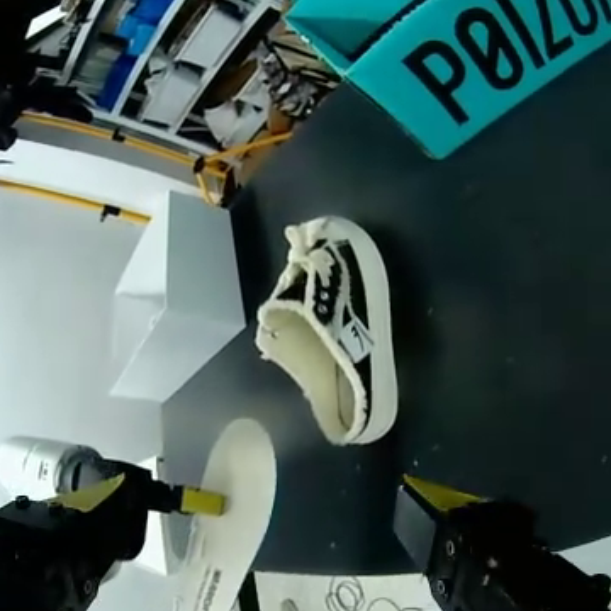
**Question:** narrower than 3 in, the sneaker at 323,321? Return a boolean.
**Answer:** false

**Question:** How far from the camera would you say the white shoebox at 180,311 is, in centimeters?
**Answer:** The white shoebox at 180,311 has a depth from the camera of 51.7 cm.

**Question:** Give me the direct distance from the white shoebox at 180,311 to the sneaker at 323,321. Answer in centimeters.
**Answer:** The actual distance between the white shoebox at 180,311 and the sneaker at 323,321 is close to 27.5 cm.

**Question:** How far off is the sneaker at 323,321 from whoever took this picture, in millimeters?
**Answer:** The estimated depth of the sneaker at 323,321 from the camera is 309 mm.

